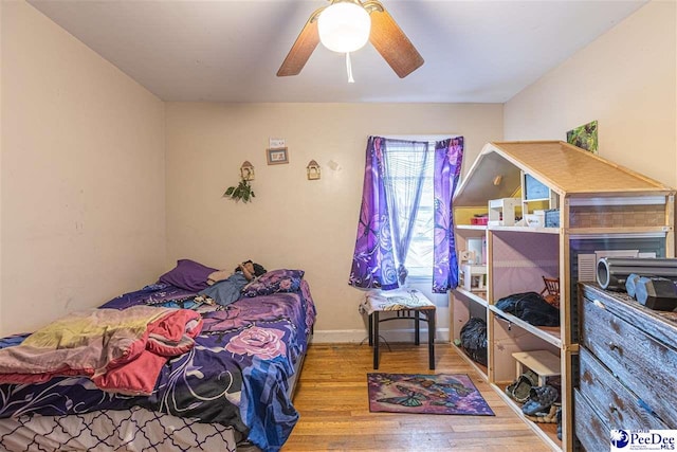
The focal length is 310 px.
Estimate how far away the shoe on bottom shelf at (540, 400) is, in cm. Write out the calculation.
Opposite edges: (522, 412), (557, 390)
Real span ≈ 25.9 cm
Span in the image = √((557 − 522)² + (412 − 390)²) = 41 px
Depth = focal length × real span ÷ span in the image = 310 × 25.9 ÷ 41 = 195.8 cm
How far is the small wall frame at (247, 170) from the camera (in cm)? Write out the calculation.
Opposite edges: (247, 160), (247, 181)
Real span ≈ 21.3 cm
Span in the image = 181 − 160 = 21 px
Depth = focal length × real span ÷ span in the image = 310 × 21.3 ÷ 21 = 314.4 cm
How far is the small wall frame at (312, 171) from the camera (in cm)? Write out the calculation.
Opposite edges: (313, 159), (313, 180)
Real span ≈ 21.5 cm
Span in the image = 180 − 159 = 21 px
Depth = focal length × real span ÷ span in the image = 310 × 21.5 ÷ 21 = 317.4 cm
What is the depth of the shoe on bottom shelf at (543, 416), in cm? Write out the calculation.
Opposite edges: (526, 417), (560, 406)
Real span ≈ 22.0 cm
Span in the image = √((560 − 526)² + (417 − 406)²) = 36 px
Depth = focal length × real span ÷ span in the image = 310 × 22.0 ÷ 36 = 189.4 cm
